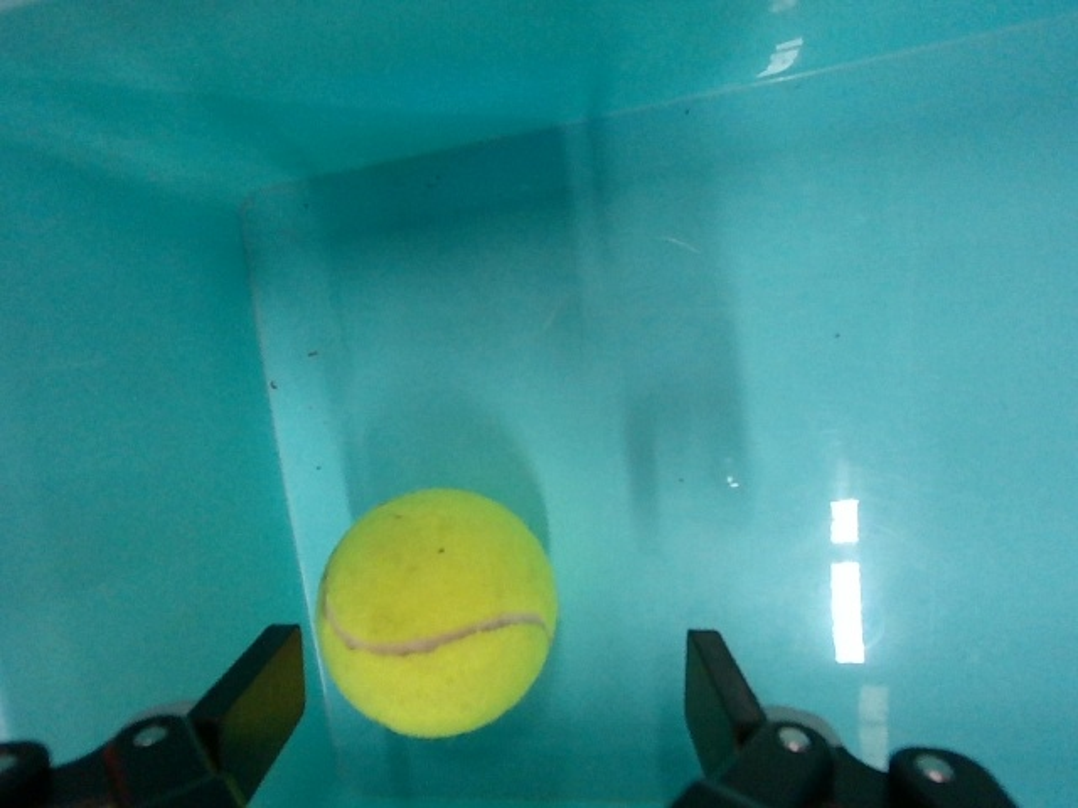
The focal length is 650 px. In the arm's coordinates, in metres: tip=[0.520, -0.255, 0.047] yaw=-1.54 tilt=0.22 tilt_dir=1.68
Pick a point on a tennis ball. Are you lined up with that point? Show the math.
Tennis ball: at (435, 593)
Spot straight below the gripper: (500, 643)
Offset right in the picture: about -0.011 m
Offset up in the picture: about 0.017 m
Picture right, in the arm's axes = (cos(yaw), sin(yaw)) = (cos(-1.54), sin(-1.54)) = (0.031, -1.000)
Picture up, in the arm's axes = (-sin(yaw), cos(yaw)) = (1.000, 0.031)
Move = offset right * picture right + offset up * picture up = -0.011 * (0.031, -1.000) + 0.017 * (1.000, 0.031) = (0.017, 0.012) m
New position = tip + move = (0.520, -0.255) + (0.017, 0.012) = (0.537, -0.243) m
Distance to move = sqrt(0.017^2 + 0.012^2) = 0.021 m
Lined up (within 0.02 m)? 0.021 >= 0.02, so no
